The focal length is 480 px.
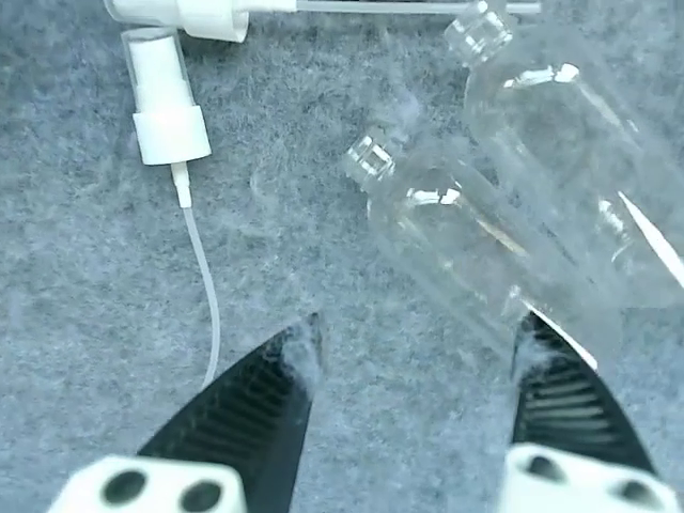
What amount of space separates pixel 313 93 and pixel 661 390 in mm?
194

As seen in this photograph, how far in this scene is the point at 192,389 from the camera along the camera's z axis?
0.211m

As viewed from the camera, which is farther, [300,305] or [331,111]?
[300,305]

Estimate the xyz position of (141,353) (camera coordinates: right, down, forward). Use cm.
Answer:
(-8.4, 4.1, 20.3)

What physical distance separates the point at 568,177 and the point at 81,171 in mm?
179

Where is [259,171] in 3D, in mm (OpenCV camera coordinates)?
(-30, -31, 178)

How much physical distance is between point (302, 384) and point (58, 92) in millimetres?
137

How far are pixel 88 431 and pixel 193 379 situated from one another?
57mm

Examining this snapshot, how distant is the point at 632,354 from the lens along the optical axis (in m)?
0.205

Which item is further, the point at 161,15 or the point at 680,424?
the point at 680,424

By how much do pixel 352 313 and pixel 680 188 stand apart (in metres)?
0.133

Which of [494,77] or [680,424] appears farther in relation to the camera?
[680,424]

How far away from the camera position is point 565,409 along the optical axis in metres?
0.090

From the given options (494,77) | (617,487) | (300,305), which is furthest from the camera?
(300,305)

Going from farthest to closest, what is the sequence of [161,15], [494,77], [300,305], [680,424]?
[680,424] > [300,305] > [494,77] > [161,15]

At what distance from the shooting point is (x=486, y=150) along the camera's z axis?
0.577ft

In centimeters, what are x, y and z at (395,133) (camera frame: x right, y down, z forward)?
(2.0, -4.4, 17.4)

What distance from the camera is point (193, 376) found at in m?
0.208

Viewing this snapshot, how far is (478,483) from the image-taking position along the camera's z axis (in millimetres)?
228

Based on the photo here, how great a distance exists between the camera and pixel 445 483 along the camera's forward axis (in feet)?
0.748

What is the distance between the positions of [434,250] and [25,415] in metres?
0.193

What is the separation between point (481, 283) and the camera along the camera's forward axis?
0.634 ft

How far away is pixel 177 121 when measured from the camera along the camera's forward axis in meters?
0.156
